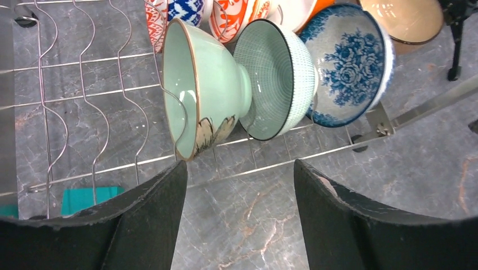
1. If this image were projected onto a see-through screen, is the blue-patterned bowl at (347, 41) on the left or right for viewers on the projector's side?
Right
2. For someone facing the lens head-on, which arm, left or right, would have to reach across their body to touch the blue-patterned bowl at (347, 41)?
Right
